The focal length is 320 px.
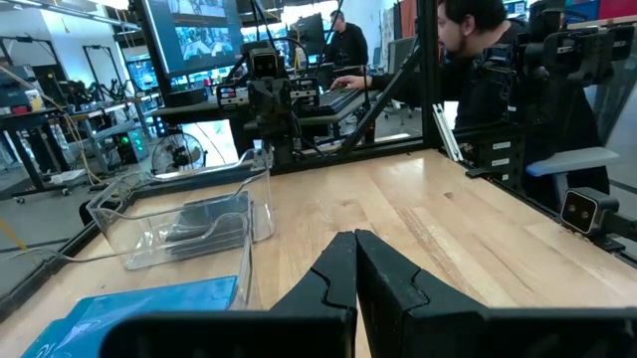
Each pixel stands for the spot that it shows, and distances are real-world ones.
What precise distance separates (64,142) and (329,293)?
470.7cm

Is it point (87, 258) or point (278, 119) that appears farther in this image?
point (278, 119)

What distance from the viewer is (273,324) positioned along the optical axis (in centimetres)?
3.5

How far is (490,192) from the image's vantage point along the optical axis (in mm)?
523

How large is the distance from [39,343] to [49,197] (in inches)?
171.98

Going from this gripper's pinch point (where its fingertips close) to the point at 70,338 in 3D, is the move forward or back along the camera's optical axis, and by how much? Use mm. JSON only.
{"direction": "forward", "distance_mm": 167}

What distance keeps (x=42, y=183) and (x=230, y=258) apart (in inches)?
169.62

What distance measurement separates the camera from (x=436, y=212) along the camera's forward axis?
0.49 meters

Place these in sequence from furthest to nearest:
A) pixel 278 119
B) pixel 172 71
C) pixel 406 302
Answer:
pixel 172 71 → pixel 278 119 → pixel 406 302

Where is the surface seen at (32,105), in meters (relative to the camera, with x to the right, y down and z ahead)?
(-2.939, -0.785, 3.248)

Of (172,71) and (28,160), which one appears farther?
(28,160)

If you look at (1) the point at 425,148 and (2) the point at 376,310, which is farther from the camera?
(1) the point at 425,148

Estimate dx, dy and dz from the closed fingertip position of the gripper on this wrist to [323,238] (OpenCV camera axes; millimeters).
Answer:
(-6, 61, 359)

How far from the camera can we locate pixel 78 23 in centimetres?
417.7

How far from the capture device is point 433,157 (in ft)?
2.34

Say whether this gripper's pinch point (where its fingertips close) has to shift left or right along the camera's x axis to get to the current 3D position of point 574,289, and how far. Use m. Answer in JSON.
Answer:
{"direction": "right", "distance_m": 0.236}

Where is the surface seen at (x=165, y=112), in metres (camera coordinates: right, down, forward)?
(-0.581, -0.262, 1.198)

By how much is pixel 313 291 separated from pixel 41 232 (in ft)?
11.75

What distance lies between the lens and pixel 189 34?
122.9cm

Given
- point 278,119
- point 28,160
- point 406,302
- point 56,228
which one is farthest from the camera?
point 28,160

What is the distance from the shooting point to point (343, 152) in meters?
0.77

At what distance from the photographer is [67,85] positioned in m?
3.68

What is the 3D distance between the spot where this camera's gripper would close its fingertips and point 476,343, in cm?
7.3

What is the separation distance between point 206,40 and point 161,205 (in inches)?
36.16

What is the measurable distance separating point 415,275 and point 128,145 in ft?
15.57

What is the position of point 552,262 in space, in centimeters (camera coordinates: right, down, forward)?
(25.4, 8.7, 35.0)

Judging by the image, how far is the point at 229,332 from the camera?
3.6cm
